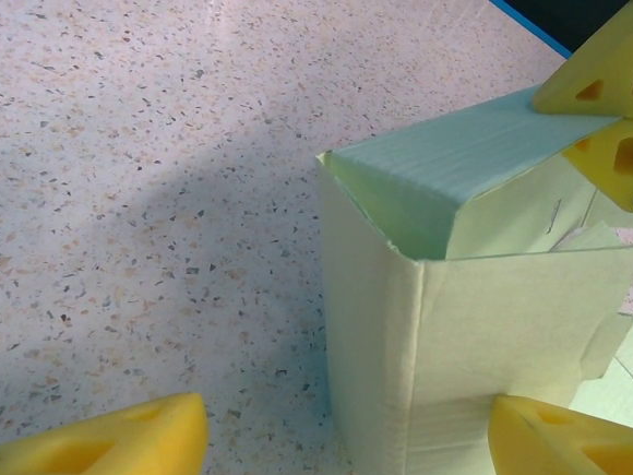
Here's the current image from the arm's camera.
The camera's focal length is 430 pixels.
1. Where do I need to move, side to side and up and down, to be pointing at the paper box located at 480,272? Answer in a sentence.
In its own frame, the gripper should go toward the paper box located at 480,272 by 2.3 centimetres to the right and 3.8 centimetres up.
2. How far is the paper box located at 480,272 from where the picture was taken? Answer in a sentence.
The distance from the camera to the paper box located at 480,272 is 7.2 centimetres.
